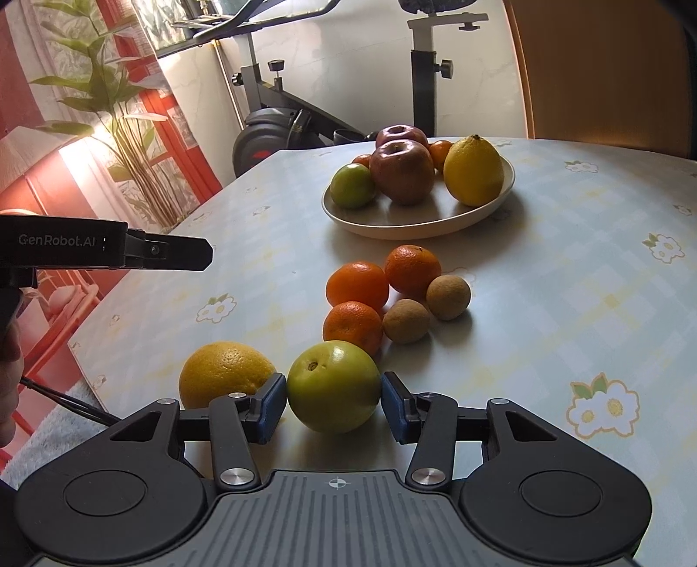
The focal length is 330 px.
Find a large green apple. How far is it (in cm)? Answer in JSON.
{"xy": [335, 386], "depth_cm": 12.4}
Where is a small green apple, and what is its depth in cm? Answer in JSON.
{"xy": [352, 189], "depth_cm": 30.8}
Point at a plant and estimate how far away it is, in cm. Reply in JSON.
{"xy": [107, 91], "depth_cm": 55.0}
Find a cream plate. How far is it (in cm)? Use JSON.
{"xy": [441, 209], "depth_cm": 28.1}
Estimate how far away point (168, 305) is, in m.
0.331
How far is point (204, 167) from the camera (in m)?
0.880
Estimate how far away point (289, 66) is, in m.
1.050
